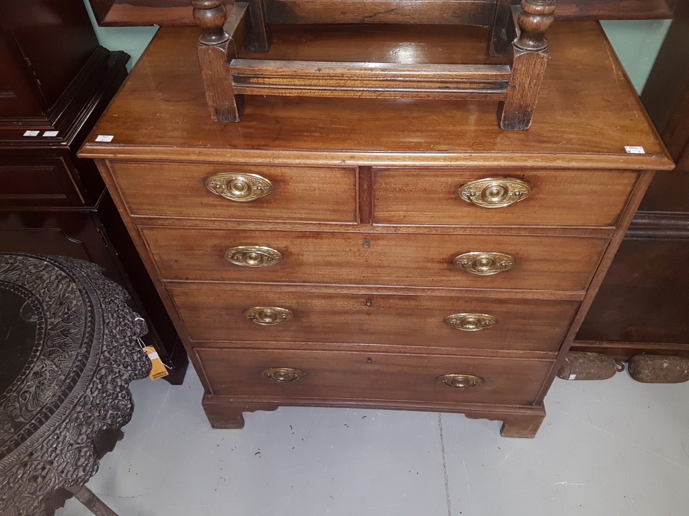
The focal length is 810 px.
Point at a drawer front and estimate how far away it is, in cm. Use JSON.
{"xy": [374, 257], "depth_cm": 156.7}
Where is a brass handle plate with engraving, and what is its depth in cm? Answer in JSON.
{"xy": [494, 192], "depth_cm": 141.9}
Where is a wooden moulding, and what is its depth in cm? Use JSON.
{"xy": [505, 413], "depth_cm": 198.1}
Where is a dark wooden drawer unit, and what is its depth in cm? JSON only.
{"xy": [379, 229], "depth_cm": 150.0}
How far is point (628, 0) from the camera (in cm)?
168.1
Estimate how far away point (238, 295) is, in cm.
168.6
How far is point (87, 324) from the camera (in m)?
1.422
